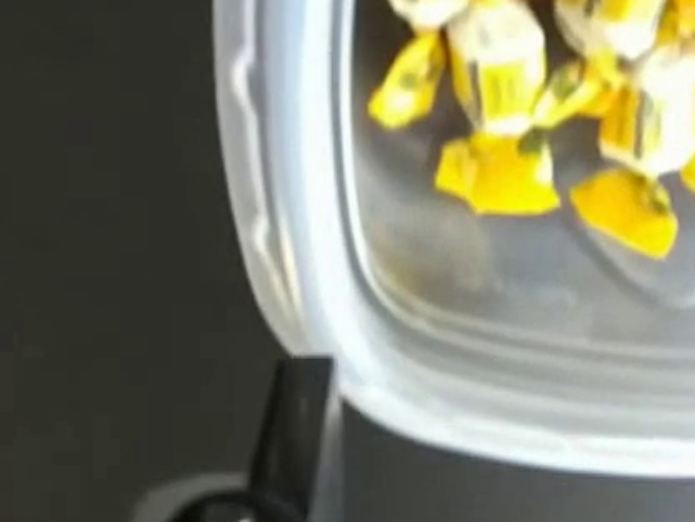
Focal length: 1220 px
Depth of the point at (694, 24) from the viewer, in cm? Use a full sentence.
The range from the camera to the point at (694, 24) is 20.2 cm.

How far from the camera would you say the point at (447, 484) is, in cm? Use a full sentence.
The distance from the camera to the point at (447, 484) is 27.0 cm.

Quick one: depth of the point at (435, 439), in cm? Use a full sentence.
Seen from the camera, the point at (435, 439) lies at a depth of 18.8 cm.

Can you tell how far the point at (575, 381) is from the camera, in cm? Use a full sentence.
From where the picture was taken, the point at (575, 381) is about 19.9 cm away.

